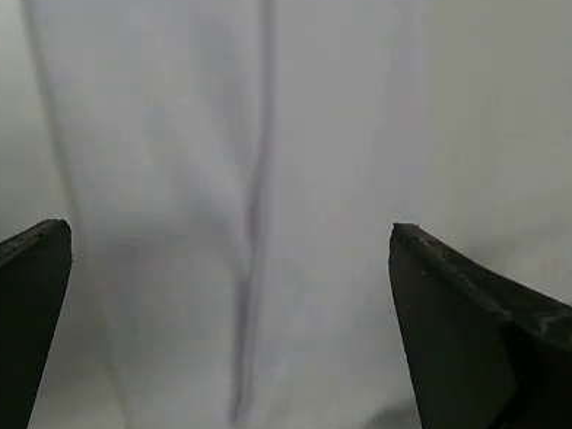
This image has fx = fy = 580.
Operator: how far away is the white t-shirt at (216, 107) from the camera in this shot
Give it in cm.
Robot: 25.6 centimeters
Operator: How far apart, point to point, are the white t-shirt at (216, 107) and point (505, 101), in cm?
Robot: 20.4 centimeters
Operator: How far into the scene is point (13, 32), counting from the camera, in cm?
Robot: 20.2 centimeters
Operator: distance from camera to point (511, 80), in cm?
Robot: 36.6 centimeters
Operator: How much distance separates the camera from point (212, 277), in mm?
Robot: 278 millimeters
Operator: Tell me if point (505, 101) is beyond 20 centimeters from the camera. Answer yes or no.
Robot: Yes
